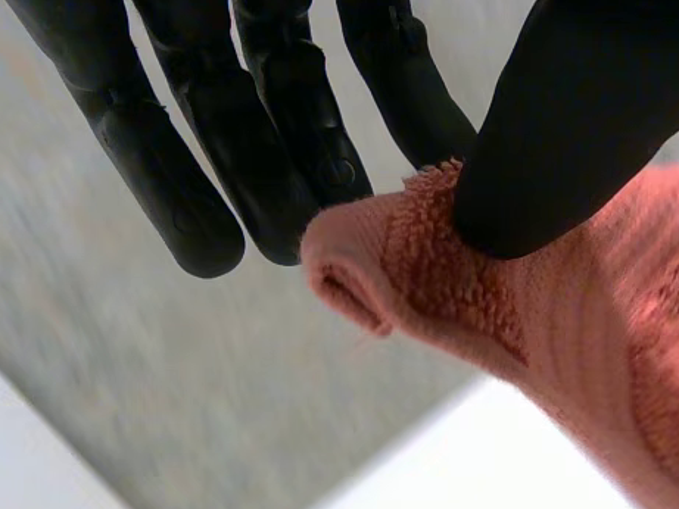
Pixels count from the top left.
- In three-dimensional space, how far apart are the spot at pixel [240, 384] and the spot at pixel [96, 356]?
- 16.0 cm
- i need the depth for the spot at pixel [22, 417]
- 60.3 cm
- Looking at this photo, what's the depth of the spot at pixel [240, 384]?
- 66.5 cm
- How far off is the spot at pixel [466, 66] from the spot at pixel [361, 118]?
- 13.8 cm
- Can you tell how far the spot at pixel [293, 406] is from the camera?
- 68.0 cm
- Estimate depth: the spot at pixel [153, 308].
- 63.8 cm
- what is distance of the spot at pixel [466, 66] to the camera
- 67.8 cm
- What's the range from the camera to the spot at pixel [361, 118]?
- 67.3 cm
